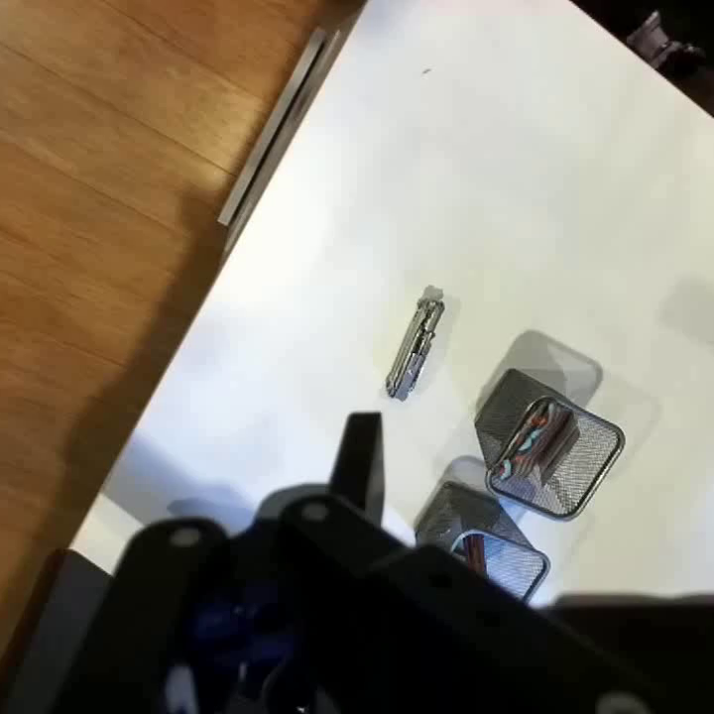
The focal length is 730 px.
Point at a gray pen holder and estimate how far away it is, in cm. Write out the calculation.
Pixel: (464, 514)
Opposite edges: (428, 506), (548, 570)
Span in the image = √((548 − 428)² + (570 − 506)²) = 136 px
True span ≈ 13.4 cm
Distance = focal length × true span ÷ span in the image = 730 × 13.4 ÷ 136 = 71.9 cm
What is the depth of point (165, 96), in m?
1.215
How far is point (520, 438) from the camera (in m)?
0.580
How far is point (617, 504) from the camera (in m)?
0.776
